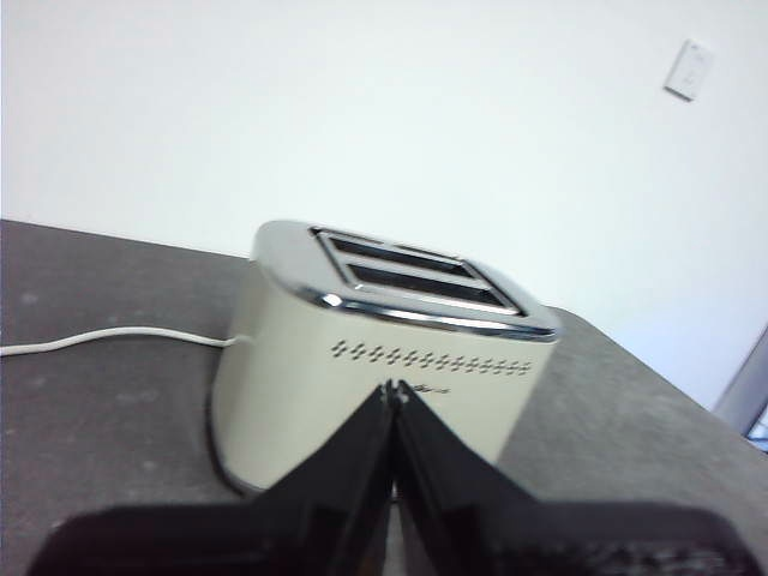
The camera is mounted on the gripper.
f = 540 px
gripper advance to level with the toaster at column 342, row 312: 20.2 centimeters.
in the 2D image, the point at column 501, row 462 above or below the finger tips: Below.
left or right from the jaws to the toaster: Left.
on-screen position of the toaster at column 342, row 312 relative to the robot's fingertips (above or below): Above.
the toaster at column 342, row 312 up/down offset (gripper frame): Down: 6.3 centimeters.
